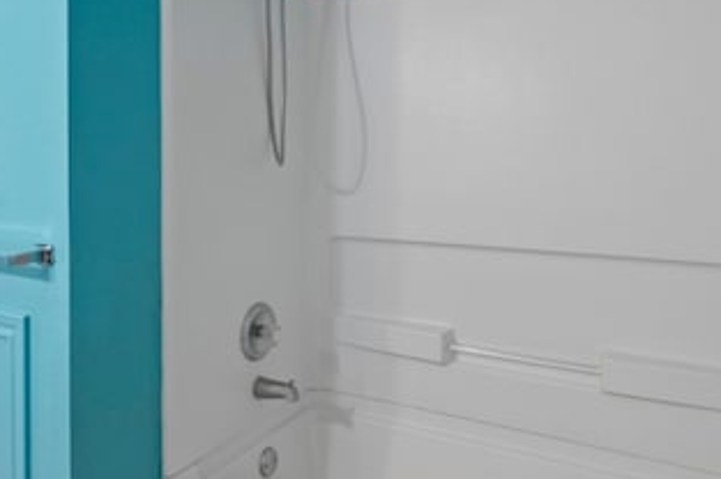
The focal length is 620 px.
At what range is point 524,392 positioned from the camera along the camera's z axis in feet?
6.13

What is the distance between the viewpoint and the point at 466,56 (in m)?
1.83

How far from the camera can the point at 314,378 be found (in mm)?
2140

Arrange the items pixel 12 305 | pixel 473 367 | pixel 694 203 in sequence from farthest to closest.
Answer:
1. pixel 473 367
2. pixel 694 203
3. pixel 12 305

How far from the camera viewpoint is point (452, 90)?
1860 mm

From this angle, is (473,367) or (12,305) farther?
(473,367)

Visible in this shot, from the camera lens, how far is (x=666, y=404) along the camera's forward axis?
1.71 m

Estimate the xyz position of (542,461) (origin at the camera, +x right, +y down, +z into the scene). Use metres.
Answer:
(0.50, 0.61, 1.85)

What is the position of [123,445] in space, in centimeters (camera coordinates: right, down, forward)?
(-55, 47, 144)

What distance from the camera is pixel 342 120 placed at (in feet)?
6.64

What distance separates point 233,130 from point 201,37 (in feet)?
0.91

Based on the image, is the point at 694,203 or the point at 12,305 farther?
the point at 694,203

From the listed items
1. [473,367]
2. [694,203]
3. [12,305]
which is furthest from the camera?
[473,367]

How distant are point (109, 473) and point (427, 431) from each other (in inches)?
38.0

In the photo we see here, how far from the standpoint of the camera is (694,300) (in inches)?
65.4

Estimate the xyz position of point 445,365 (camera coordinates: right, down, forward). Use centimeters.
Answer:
(25, 37, 196)

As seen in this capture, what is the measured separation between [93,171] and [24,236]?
0.71 feet

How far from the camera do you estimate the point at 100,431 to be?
54.2 inches

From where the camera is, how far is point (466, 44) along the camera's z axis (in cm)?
183

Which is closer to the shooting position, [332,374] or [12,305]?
[12,305]

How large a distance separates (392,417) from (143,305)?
0.93 m

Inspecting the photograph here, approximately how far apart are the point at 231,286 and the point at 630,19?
130cm

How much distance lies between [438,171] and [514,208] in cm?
25
